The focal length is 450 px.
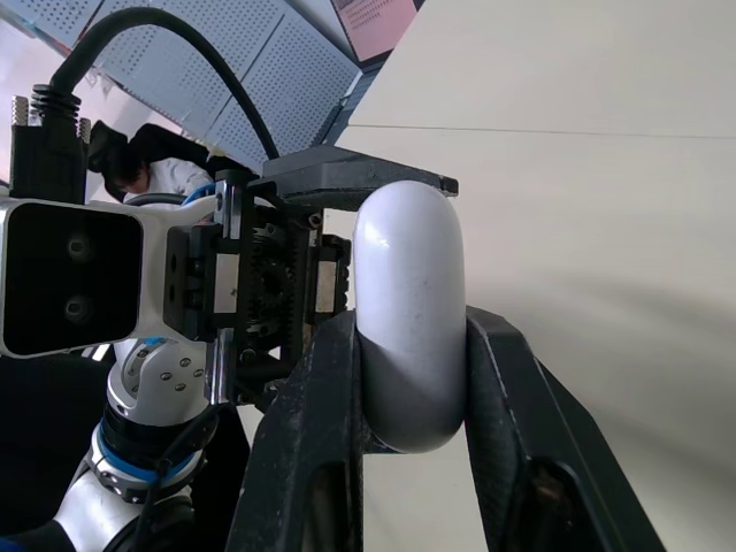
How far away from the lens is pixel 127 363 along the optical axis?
242mm

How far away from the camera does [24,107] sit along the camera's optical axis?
12.8cm

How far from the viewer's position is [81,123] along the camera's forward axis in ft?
0.45

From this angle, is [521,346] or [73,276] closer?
[521,346]

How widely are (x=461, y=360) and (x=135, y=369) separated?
22.2cm

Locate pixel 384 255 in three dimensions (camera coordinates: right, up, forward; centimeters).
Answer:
(0.3, 0.4, 7.8)

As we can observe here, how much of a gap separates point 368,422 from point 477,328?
2.6cm

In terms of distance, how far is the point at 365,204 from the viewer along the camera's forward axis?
86 millimetres

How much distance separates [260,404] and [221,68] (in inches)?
5.63

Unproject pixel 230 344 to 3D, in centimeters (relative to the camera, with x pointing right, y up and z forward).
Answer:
(-4.4, -2.2, 14.4)

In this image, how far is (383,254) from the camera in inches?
3.07

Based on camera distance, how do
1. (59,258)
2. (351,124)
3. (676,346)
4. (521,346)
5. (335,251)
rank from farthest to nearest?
1. (351,124)
2. (676,346)
3. (335,251)
4. (59,258)
5. (521,346)

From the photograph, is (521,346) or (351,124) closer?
(521,346)

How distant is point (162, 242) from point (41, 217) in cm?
3.7

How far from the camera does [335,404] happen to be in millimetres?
64

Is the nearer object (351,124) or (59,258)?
(59,258)

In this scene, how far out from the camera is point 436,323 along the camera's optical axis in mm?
77

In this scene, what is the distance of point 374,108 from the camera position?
0.66 m

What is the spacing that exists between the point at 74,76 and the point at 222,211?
5.8 cm

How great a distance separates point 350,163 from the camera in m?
0.12

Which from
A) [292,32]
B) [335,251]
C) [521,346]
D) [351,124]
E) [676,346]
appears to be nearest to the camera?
[521,346]

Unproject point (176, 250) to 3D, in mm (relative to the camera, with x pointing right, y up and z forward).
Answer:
(-63, 9, 147)
